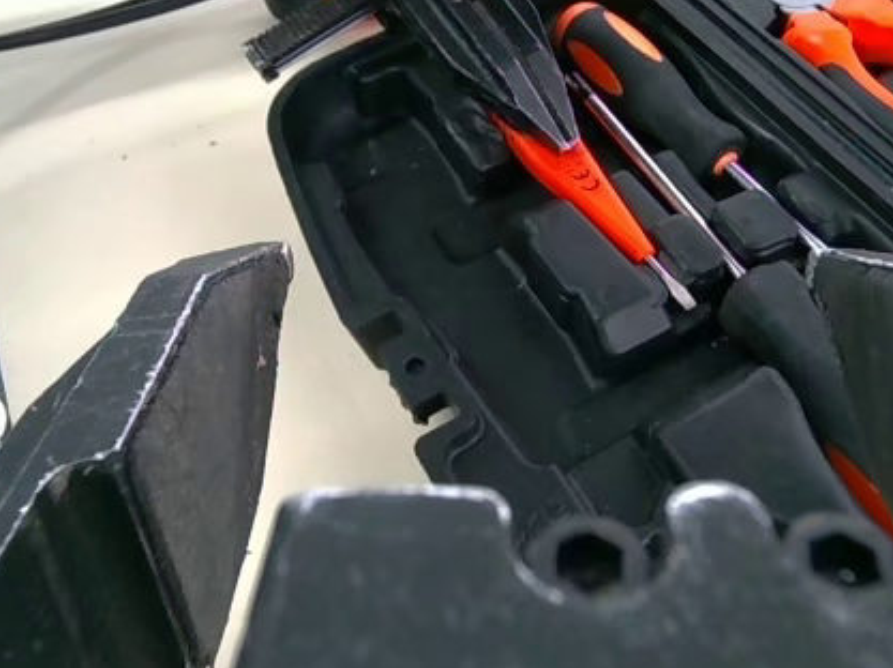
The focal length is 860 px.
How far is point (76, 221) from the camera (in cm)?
28.2
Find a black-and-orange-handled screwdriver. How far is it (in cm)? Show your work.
Position in the image: (622, 63)
Edges: (641, 130), (686, 84)
Size in pixels = √((686 - 641)² + (130 - 84)²) = 64 px
Actual size ≈ 2.0 cm
Distance = focal length · actual size / size in pixels = 860 · 2.0 / 64 = 26.9 cm
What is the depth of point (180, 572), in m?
0.07
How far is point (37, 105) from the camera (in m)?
0.32
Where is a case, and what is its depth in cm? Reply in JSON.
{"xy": [570, 395], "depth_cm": 21.7}
